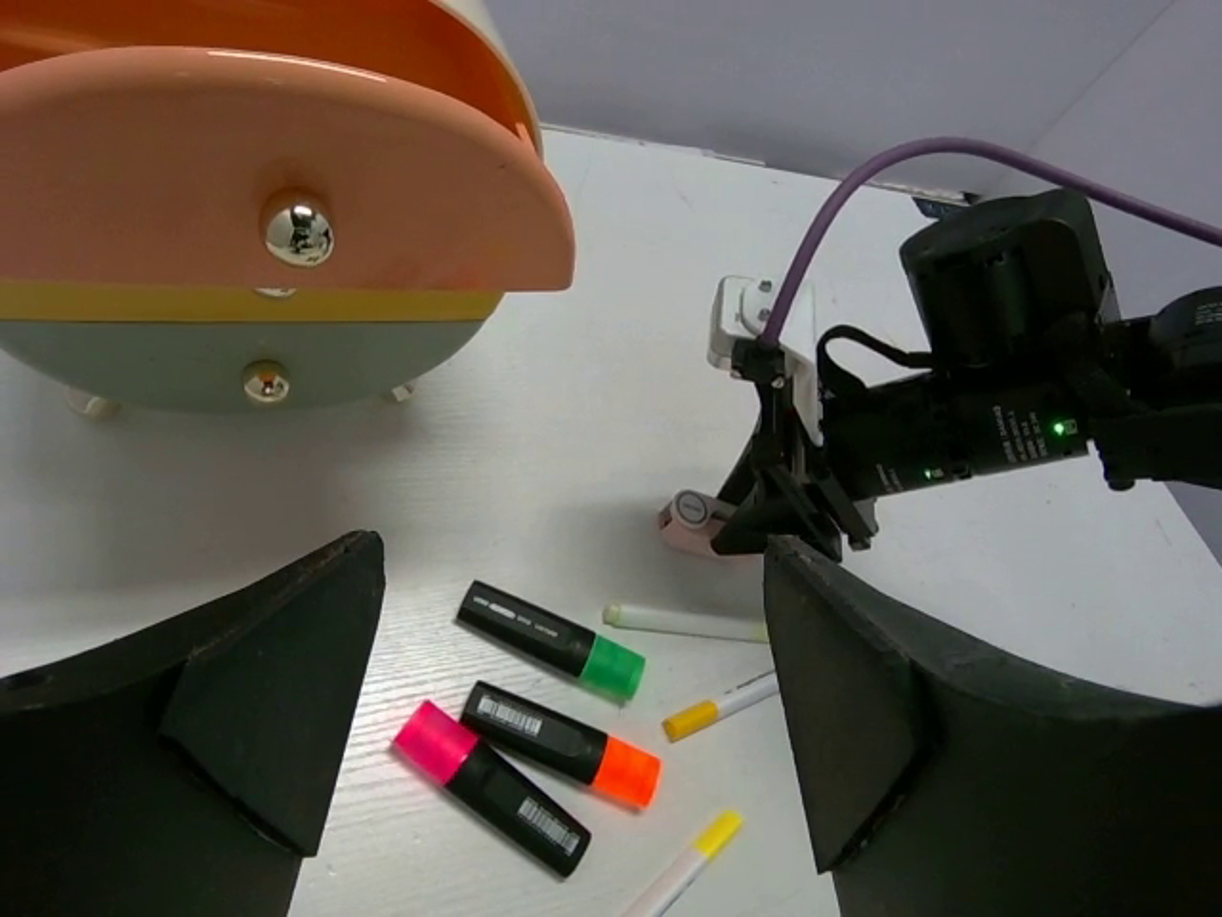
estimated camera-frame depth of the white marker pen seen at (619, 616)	43.0 centimeters
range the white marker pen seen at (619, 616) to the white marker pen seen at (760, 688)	9.6 centimeters
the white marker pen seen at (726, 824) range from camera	39.0 centimeters
